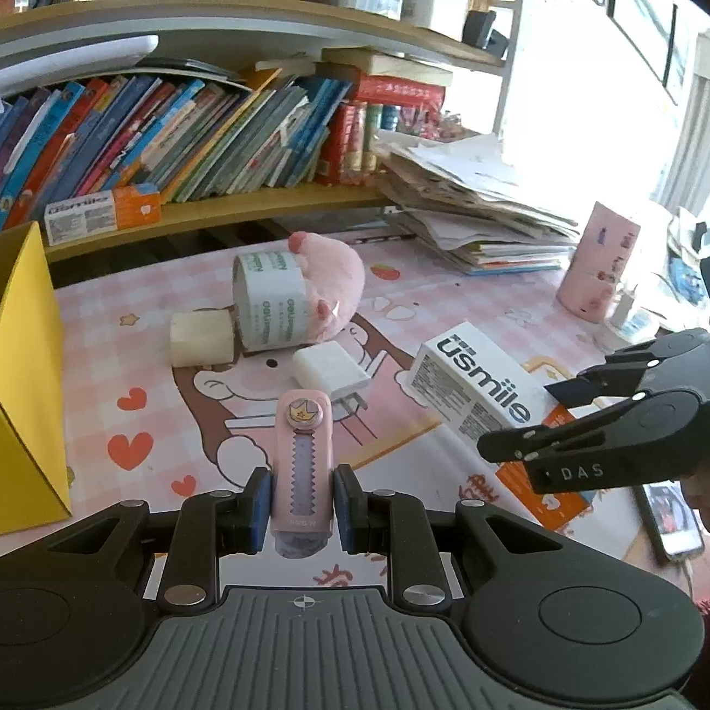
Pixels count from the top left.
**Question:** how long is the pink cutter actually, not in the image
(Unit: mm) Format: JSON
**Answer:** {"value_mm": 60}

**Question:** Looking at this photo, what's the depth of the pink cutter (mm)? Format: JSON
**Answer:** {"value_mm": 134}

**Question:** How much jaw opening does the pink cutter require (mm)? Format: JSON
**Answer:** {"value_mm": 18}

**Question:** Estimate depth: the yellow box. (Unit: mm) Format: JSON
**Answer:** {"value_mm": 211}

